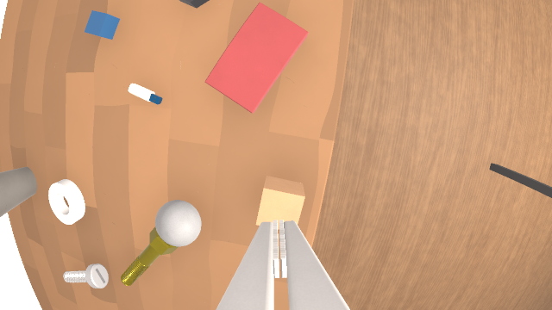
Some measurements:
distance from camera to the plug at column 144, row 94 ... 24.3 cm
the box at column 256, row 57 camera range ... 22.5 cm
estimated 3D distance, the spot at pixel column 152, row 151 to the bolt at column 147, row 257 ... 13.0 cm
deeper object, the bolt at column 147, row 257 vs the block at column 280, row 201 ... The bolt
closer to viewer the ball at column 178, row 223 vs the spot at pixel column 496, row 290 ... The ball at column 178, row 223
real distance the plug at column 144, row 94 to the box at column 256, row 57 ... 12.4 cm
